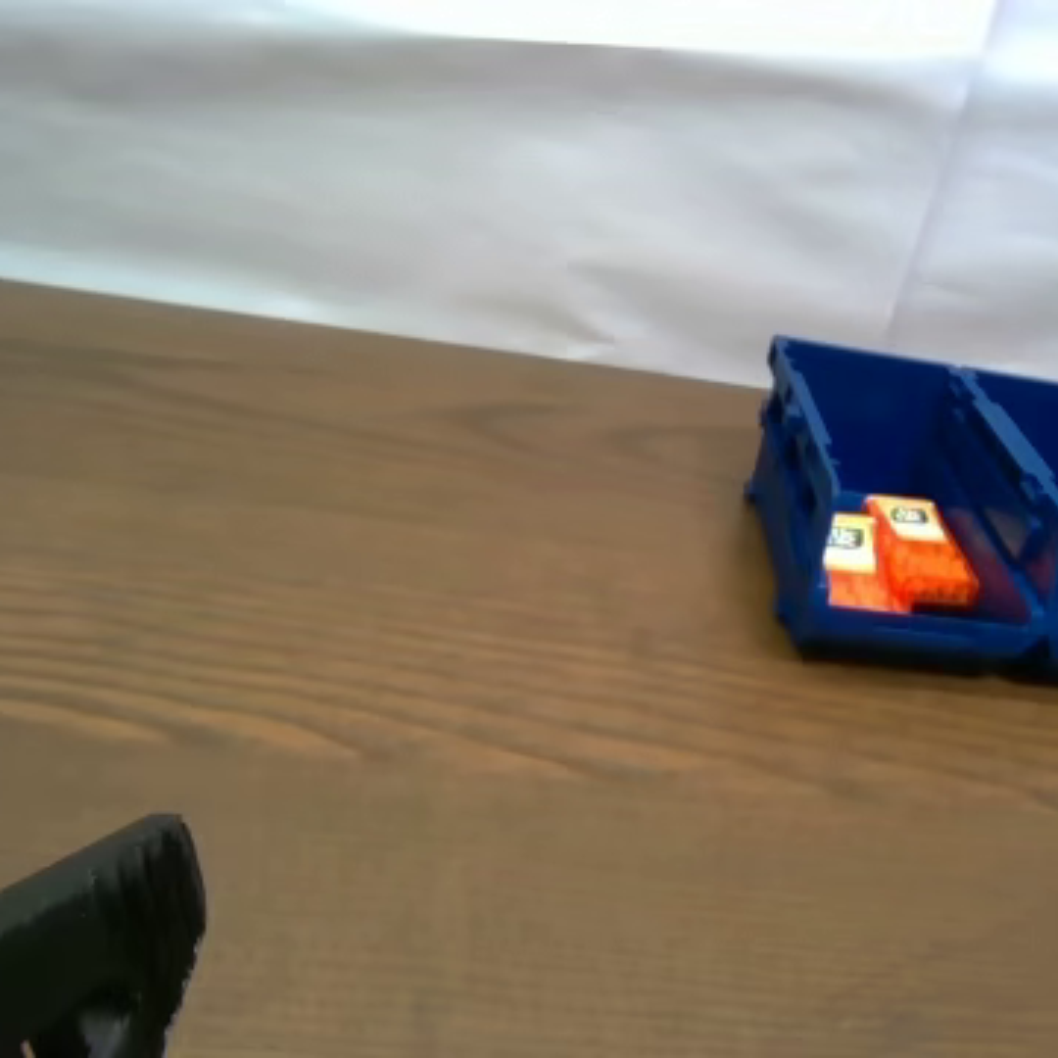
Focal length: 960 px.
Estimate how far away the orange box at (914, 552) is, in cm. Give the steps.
Actual size ≈ 3.8 cm
Opposite edges: (877, 552), (962, 552)
Size in the image = 962 − 877 = 85 px
Depth = focal length × actual size ÷ size in the image = 960 × 3.8 ÷ 85 = 42.9 cm
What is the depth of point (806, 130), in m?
0.533
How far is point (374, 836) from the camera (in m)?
0.286
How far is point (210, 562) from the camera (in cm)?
38.1
